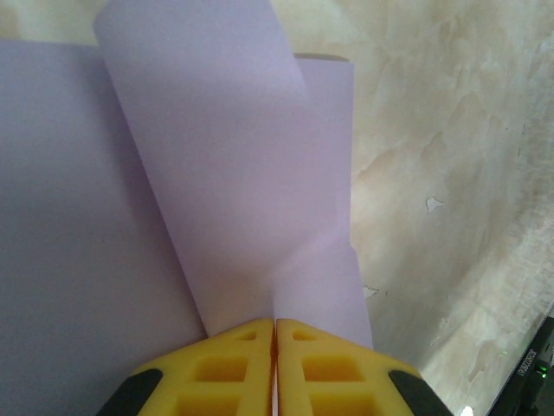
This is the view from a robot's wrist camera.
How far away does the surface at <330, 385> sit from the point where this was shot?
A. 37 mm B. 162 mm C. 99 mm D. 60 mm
D
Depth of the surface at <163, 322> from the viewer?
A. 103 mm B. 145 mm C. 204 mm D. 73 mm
D
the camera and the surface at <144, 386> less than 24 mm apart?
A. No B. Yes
A
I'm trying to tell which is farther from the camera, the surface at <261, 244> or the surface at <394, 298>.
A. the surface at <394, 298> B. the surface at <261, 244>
A
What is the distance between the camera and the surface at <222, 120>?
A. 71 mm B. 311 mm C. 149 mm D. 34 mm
A
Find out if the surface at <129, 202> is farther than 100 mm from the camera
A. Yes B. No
B
